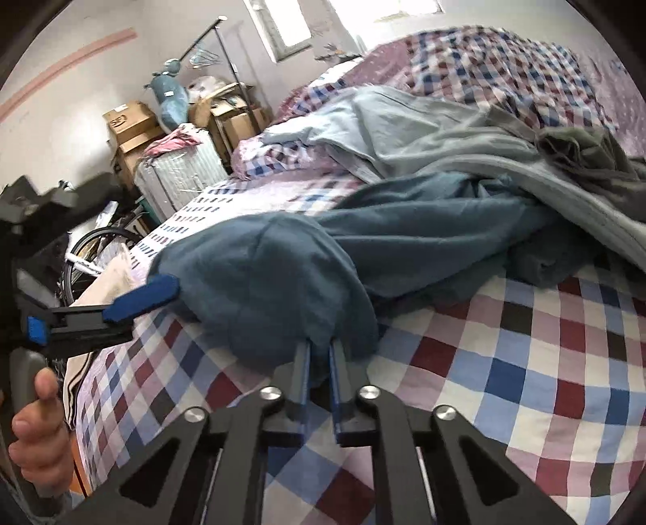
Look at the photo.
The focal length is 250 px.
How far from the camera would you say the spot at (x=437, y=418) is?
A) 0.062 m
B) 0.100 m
A) 0.062 m

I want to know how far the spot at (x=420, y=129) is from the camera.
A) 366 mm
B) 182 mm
A) 366 mm

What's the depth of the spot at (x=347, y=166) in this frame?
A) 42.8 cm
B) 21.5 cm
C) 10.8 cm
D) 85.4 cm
A) 42.8 cm

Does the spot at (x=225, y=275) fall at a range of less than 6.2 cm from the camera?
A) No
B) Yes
A) No

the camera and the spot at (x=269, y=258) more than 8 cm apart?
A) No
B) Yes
B) Yes

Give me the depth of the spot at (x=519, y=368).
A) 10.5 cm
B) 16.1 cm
A) 10.5 cm

